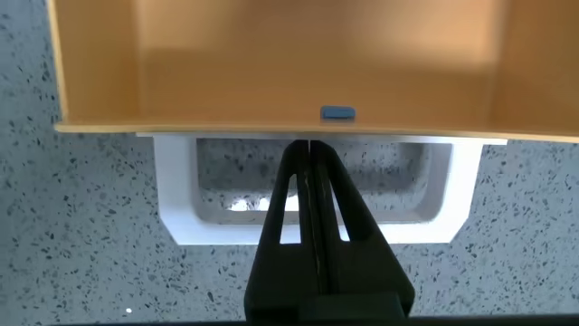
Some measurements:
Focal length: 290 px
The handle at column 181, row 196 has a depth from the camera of 15.5 cm.
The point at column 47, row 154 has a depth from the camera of 15.9 cm.
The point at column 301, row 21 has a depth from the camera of 13.9 cm.
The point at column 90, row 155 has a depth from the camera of 16.1 cm.
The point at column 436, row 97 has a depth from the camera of 14.9 cm.
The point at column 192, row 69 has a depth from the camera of 13.9 cm.
